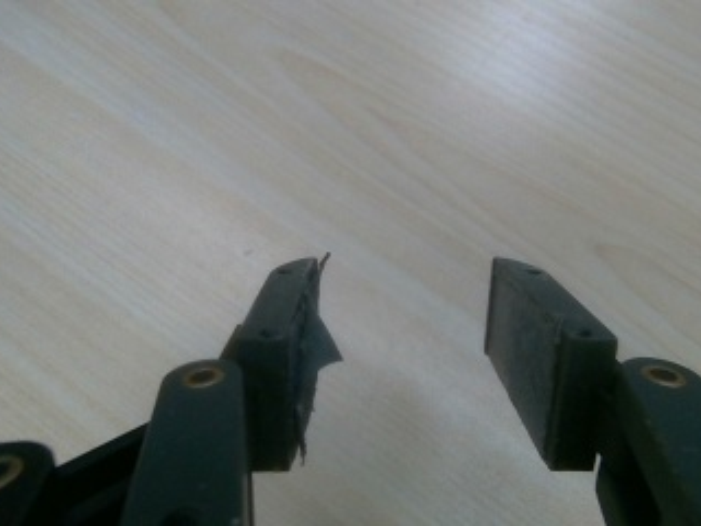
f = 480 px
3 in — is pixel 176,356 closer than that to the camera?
No
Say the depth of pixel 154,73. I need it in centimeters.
Around 18.6 cm.
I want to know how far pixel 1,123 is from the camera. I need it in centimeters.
17.1 cm or so.
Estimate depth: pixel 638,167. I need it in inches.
It's about 7.6 in away.
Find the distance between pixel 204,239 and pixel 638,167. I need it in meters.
Estimated: 0.174 m.
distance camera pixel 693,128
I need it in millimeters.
It's 204 mm away.
